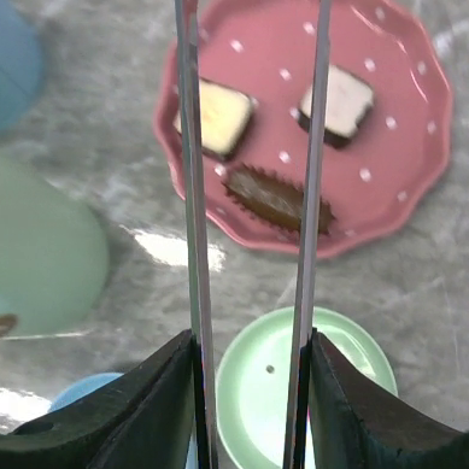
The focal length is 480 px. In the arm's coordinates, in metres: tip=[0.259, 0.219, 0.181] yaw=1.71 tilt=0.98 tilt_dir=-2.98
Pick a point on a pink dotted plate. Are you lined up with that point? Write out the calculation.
Pink dotted plate: pixel (257, 40)
Where the gripper would land if lowered straight down: (273, 338)
Error right in the image ≈ -0.010 m
Error up in the image ≈ 0.206 m
Image right, in the arm's axes = (cos(yaw), sin(yaw)) = (cos(1.71), sin(1.71)) = (-0.139, 0.990)
Image up, in the arm's axes = (-sin(yaw), cos(yaw)) = (-0.990, -0.139)
Move = error right × image right + error up × image up = -0.010 × (-0.139, 0.990) + 0.206 × (-0.990, -0.139) = (-0.203, -0.039) m
New position = tip + move = (0.259, 0.219) + (-0.203, -0.039) = (0.056, 0.180) m
Length of the move = √((-0.203)² + (-0.039)²) = 0.207 m
Lined up (within 0.02 m)? 0.207 ≥ 0.02, so no
